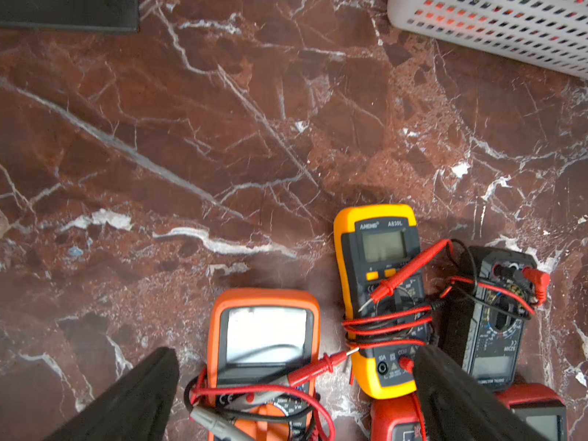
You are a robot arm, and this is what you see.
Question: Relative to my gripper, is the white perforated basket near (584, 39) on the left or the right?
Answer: My answer: right.

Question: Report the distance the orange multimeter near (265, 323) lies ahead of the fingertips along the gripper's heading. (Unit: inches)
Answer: The orange multimeter near (265, 323): 2.6 in.

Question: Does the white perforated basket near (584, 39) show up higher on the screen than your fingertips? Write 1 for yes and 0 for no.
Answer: 1.

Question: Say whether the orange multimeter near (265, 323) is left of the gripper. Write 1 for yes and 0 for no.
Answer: 1

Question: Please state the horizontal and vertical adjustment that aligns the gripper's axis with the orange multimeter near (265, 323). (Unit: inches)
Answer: You'd move 0.8 in left and 2.2 in down.

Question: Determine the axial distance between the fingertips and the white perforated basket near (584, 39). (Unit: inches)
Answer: It's 7.9 in.

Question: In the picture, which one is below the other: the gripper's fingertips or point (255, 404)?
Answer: In the picture, point (255, 404) is below the gripper's fingertips.

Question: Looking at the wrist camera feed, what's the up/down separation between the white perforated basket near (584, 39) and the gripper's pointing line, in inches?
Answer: 4.8 in up in the tool frame.

